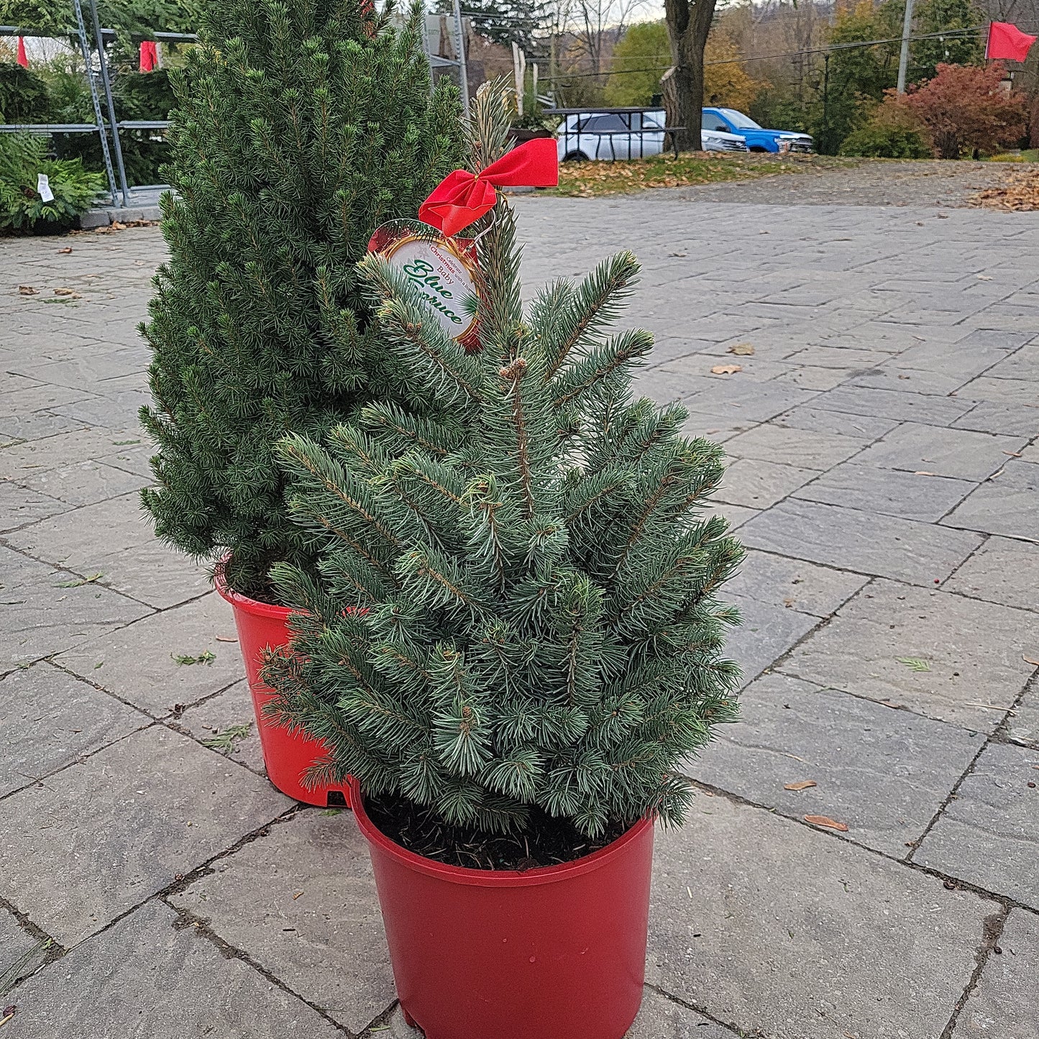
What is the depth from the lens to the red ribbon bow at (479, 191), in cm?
156.2
